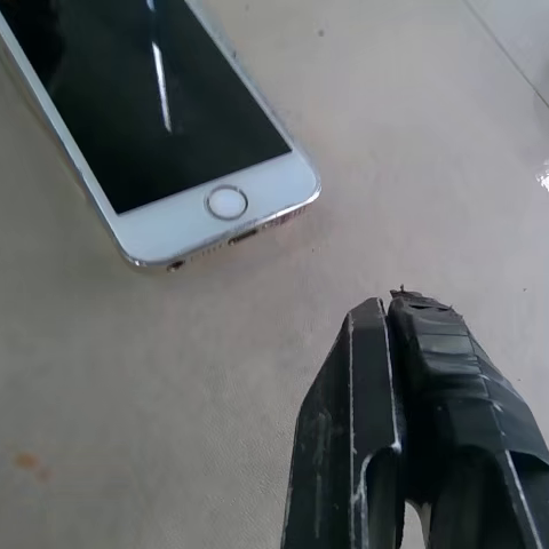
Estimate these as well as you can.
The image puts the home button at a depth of 0.12 meters.
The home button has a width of 0.01 meters.
